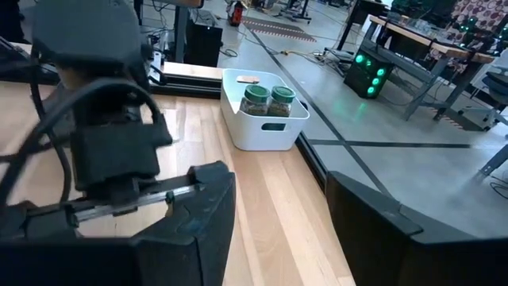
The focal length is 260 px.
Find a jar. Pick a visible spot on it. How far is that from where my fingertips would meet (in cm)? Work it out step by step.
Where the fingertips would meet: at (278, 188), depth ≈ 10.9 cm
Jar: at (256, 94), depth ≈ 43.8 cm
Ahead = object depth − fingertip depth = 43.8 − 10.9 = 32.9 cm
Right of the fingertips ≈ -0.5 cm
Down from the fingertips ≈ -10.2 cm
Distance = √(ahead² + right² + down²) = √(32.9² + (-0.5)² + (-10.2)²) = 34.4 cm
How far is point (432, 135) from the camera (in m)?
2.925
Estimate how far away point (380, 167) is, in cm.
215.1
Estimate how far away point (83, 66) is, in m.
0.166
